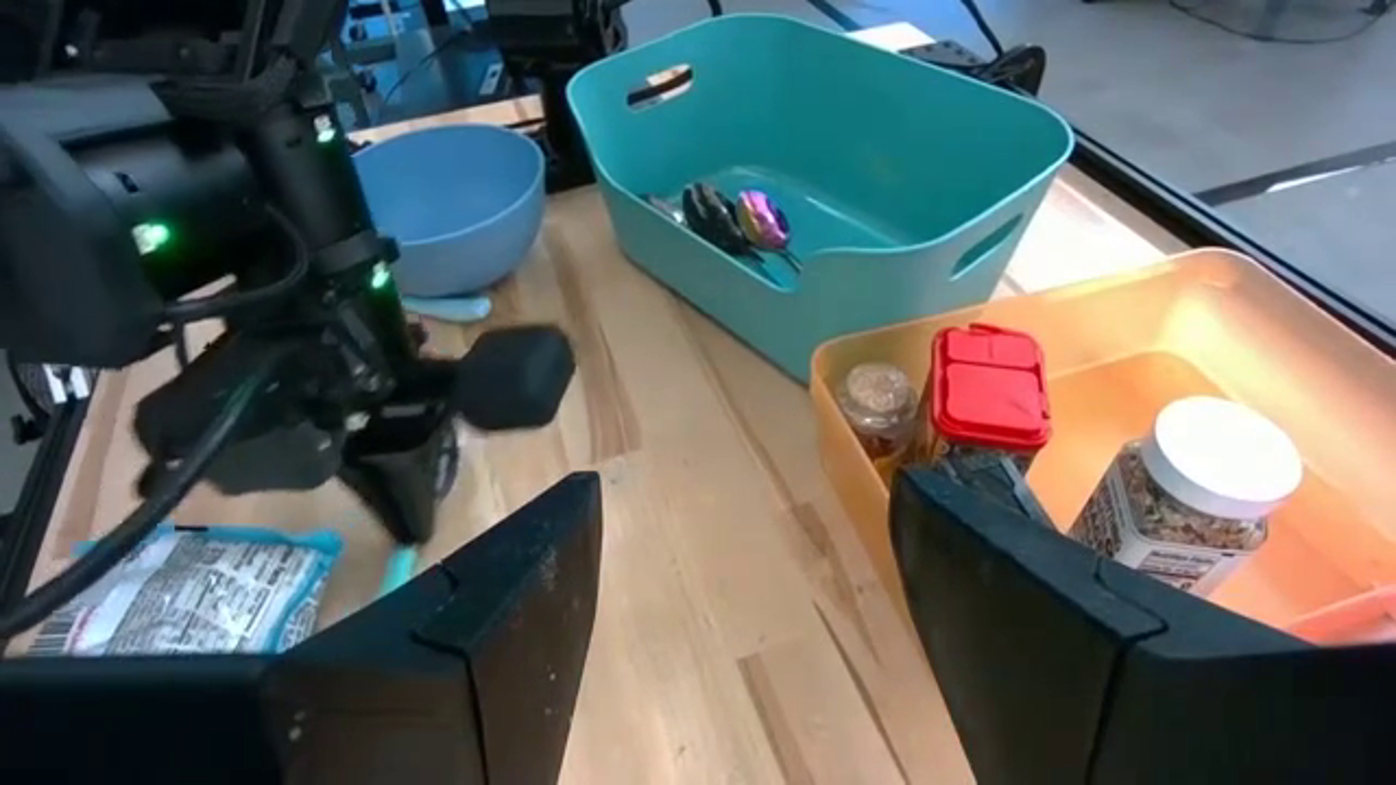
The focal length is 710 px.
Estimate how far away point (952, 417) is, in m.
0.292
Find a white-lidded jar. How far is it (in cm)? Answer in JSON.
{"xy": [1194, 482], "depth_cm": 23.7}
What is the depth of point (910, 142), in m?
0.476
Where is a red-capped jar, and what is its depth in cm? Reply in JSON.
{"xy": [987, 413], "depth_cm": 29.2}
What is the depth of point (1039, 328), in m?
0.380
